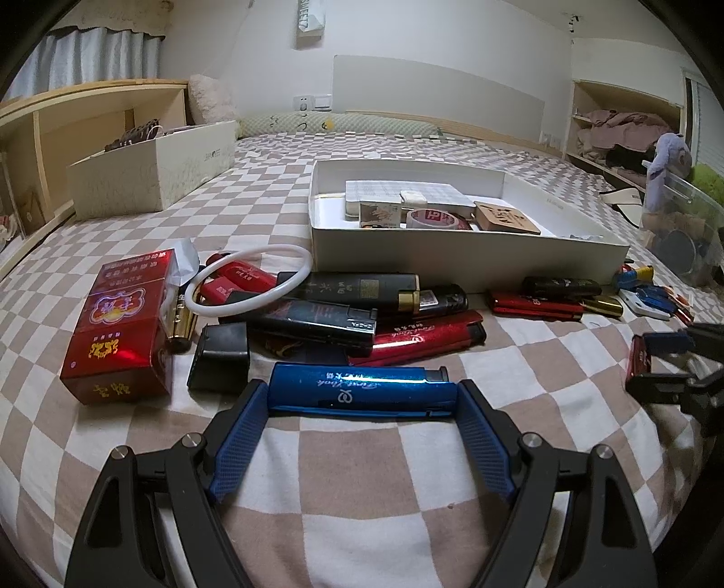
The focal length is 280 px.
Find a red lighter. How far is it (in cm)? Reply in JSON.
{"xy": [418, 339], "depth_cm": 13.8}
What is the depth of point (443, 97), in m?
1.016
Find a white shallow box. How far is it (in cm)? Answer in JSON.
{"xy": [476, 260], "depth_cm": 16.3}
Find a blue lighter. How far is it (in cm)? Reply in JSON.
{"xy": [340, 391], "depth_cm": 10.8}
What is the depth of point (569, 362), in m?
0.128
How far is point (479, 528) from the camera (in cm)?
6.7
